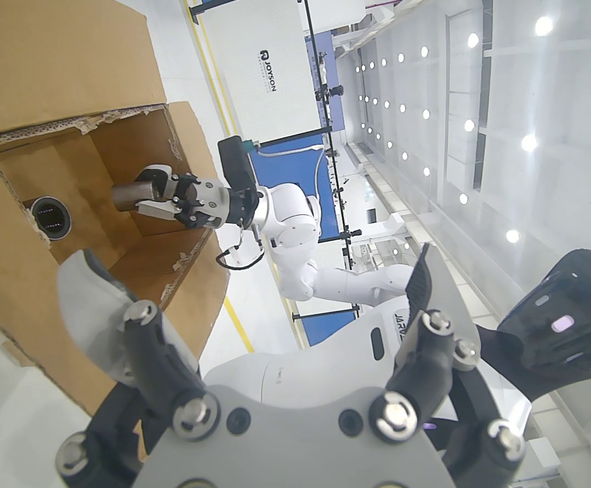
pixel [369, 321] z-depth:
21 inches
pixel [95, 66] depth value:
10 inches
pixel [197, 54] depth (from camera):
96 inches
